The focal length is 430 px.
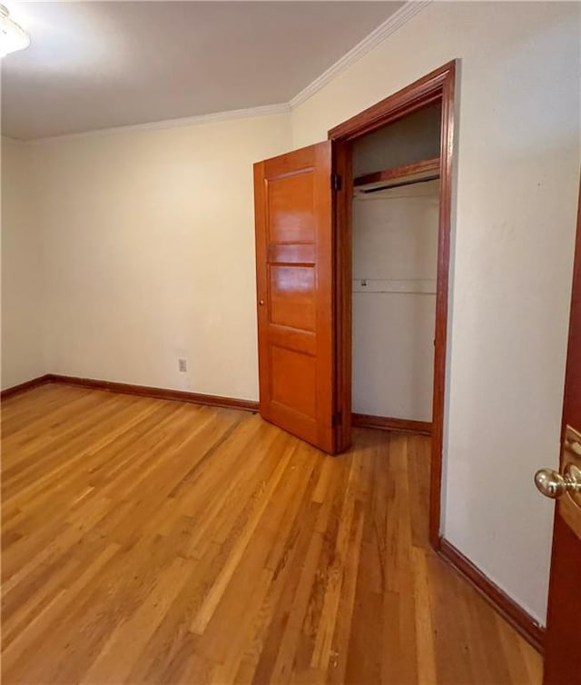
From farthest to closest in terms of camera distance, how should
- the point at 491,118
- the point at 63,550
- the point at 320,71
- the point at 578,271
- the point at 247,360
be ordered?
the point at 247,360 > the point at 320,71 > the point at 63,550 > the point at 491,118 > the point at 578,271

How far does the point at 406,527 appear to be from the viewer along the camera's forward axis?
6.77 feet

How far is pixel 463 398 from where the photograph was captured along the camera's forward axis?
5.60 ft

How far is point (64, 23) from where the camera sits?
6.23 feet

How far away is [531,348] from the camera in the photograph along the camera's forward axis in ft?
4.57

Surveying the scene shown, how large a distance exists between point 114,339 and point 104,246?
86 cm

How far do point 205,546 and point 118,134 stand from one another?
331 cm

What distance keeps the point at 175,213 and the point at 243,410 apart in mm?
1731

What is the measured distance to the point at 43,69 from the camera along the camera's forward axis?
2.38 m

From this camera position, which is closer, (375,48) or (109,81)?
(375,48)

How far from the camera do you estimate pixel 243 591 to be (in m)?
1.69

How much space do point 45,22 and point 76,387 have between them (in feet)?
10.4

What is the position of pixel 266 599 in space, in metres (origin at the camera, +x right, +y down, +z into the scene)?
(-0.09, 1.00, 1.66)

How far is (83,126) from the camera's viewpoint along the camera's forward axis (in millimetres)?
3521

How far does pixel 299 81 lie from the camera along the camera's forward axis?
2.60 metres

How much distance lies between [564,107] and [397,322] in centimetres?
189

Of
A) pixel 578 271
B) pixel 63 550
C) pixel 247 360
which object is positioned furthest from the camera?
pixel 247 360

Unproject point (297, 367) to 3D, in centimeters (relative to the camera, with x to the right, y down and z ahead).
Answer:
(5, 17, 294)

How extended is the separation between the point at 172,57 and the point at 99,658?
2.68m

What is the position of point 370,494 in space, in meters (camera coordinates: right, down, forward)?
(0.44, 0.84, 2.34)

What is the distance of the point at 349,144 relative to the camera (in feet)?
8.43

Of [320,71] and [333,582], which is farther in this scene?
[320,71]
